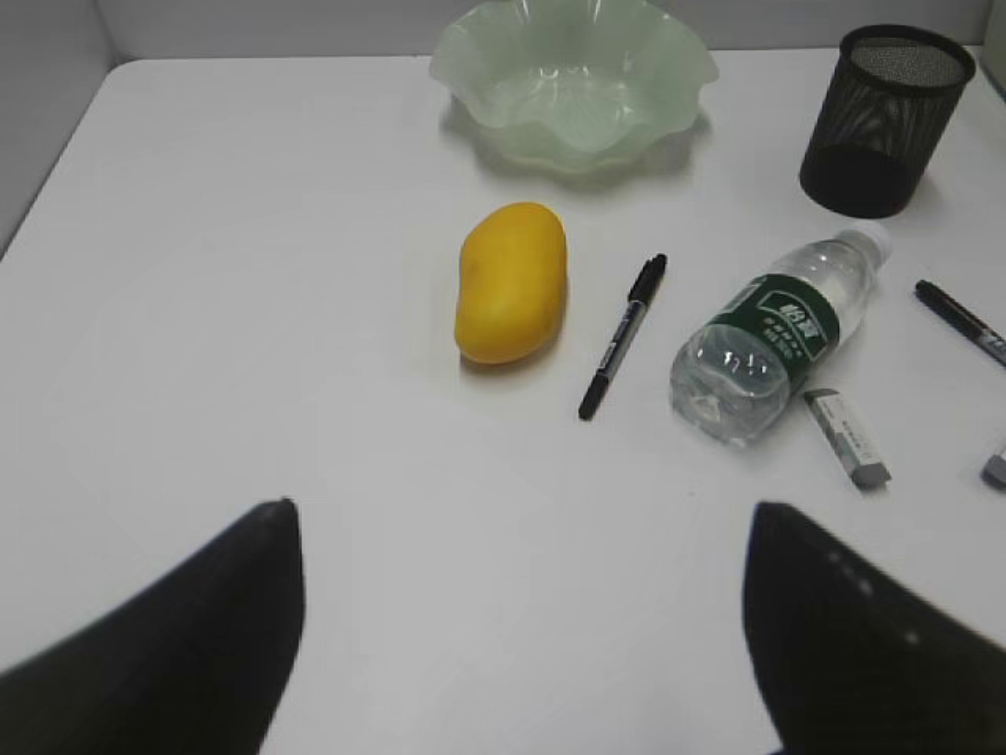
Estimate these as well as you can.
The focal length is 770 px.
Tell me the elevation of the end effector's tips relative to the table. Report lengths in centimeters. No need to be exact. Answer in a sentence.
The drop is 23 cm.
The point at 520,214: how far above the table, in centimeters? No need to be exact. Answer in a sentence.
It's 5 cm up.
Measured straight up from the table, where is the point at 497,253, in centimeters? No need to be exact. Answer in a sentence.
It's 5 cm up.
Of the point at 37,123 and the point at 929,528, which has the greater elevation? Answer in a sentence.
The point at 37,123 is higher.
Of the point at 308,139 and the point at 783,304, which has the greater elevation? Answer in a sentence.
The point at 783,304 is higher.
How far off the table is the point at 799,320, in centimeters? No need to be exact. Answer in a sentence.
Its height is 6 cm.
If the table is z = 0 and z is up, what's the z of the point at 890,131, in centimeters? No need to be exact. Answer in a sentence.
Its height is 6 cm.
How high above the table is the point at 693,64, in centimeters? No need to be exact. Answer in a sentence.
It's 4 cm up.
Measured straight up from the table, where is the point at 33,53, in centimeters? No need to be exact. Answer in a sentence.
Its height is 6 cm.
